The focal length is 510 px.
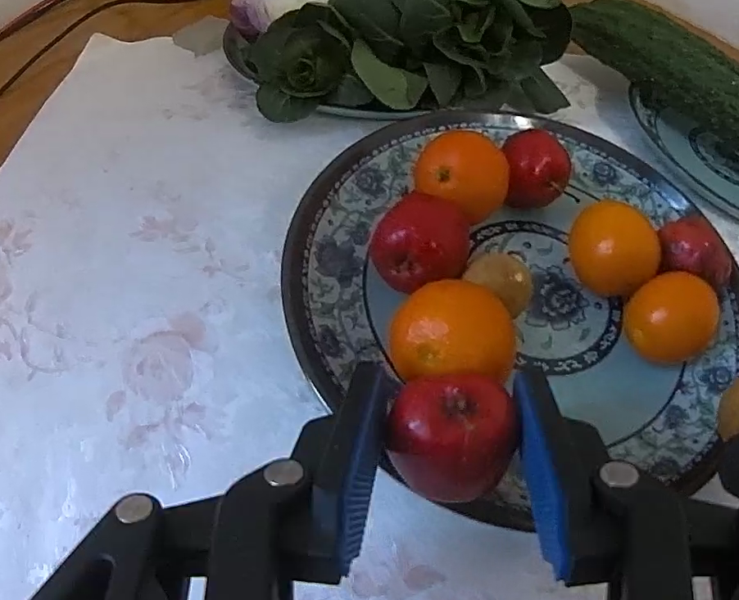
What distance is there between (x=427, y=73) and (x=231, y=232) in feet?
0.358

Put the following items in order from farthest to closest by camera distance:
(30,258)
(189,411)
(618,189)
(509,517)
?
(618,189)
(30,258)
(189,411)
(509,517)

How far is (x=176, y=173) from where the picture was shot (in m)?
0.203

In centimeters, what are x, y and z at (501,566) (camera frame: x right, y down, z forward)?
(3.4, 7.6, 12.4)

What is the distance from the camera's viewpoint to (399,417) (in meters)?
0.108

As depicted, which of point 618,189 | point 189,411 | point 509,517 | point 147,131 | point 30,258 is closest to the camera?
point 509,517

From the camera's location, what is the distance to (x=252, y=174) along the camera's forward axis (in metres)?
0.205

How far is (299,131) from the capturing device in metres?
0.221

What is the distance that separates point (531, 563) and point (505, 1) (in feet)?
0.734

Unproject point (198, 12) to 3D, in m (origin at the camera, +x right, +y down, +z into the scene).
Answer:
(-0.132, -0.202, 0.307)

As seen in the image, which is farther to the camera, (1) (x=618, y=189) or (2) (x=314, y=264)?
(1) (x=618, y=189)

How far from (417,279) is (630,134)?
0.593ft

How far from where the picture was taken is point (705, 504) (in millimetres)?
68

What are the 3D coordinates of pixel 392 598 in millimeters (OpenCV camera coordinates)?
(3, 81, 119)

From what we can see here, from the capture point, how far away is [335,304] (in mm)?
160

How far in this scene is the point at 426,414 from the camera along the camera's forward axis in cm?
10.4

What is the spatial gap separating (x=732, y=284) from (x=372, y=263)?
144mm

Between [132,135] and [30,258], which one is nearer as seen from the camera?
[30,258]

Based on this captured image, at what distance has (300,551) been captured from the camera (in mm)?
72

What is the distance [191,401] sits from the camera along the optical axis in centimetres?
14.8

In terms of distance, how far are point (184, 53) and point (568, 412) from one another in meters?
0.280

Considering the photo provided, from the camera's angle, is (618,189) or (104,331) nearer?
(104,331)

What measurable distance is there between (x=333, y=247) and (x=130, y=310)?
3.03 inches
